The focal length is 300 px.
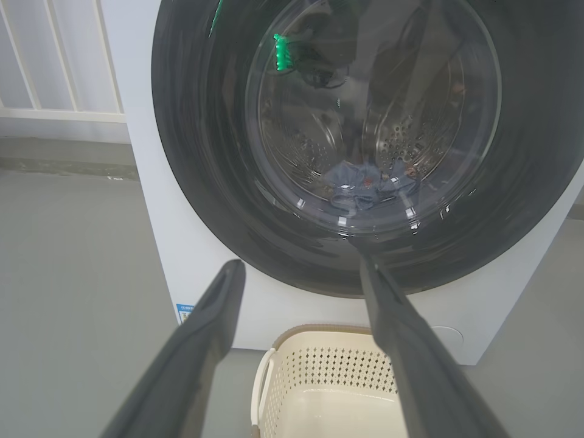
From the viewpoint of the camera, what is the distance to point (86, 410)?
0.504m

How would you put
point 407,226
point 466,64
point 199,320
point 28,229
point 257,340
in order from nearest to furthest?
1. point 199,320
2. point 466,64
3. point 407,226
4. point 257,340
5. point 28,229

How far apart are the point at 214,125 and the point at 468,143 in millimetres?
313

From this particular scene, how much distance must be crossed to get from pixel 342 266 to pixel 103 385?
0.500 m

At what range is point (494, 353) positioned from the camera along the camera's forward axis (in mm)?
606

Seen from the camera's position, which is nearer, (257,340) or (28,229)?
(257,340)

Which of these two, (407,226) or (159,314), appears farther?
(159,314)

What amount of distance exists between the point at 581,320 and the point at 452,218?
2.219 feet

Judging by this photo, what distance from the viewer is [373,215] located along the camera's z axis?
1.420ft

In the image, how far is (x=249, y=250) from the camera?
0.428 meters

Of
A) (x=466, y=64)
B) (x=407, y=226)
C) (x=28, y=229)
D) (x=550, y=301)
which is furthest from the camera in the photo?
(x=28, y=229)

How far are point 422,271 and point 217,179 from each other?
0.306 m

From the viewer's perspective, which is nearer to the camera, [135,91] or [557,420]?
[135,91]

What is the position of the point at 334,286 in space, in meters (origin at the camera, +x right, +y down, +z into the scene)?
(0.066, 0.102, 0.435)

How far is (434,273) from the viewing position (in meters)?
0.400

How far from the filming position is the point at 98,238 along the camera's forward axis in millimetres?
942

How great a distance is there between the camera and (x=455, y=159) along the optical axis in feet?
1.225

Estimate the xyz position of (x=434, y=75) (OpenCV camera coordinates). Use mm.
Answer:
(162, -162, 328)

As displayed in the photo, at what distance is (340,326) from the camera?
1.638 feet

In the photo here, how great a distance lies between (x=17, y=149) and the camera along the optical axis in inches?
50.44

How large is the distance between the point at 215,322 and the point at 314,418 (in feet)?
1.772

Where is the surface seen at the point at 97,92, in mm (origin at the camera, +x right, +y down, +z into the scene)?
(-733, -477, 1172)

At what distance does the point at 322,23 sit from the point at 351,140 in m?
0.135
